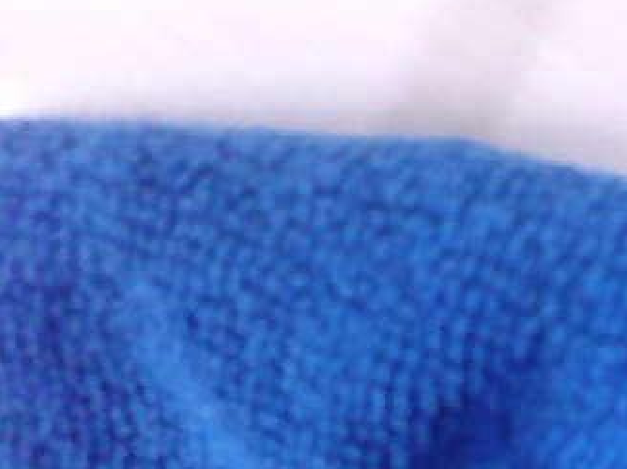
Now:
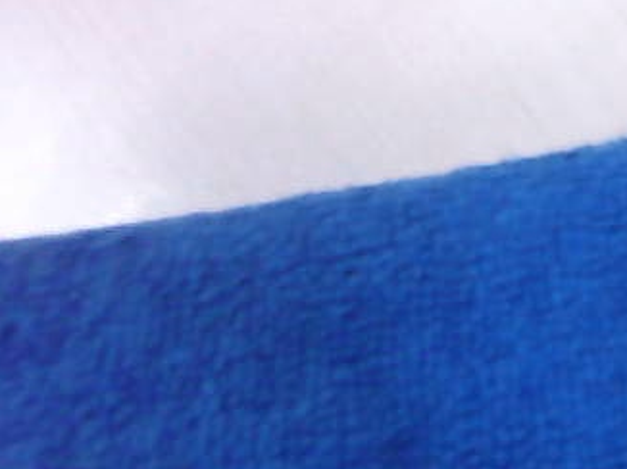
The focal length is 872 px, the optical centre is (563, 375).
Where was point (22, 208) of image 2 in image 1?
out of view
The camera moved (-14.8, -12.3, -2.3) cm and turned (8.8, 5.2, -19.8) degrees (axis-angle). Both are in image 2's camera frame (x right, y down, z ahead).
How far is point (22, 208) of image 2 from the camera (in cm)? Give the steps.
In image 1: out of view, so can't triangulate
Depth by eye ~ 16.5 cm
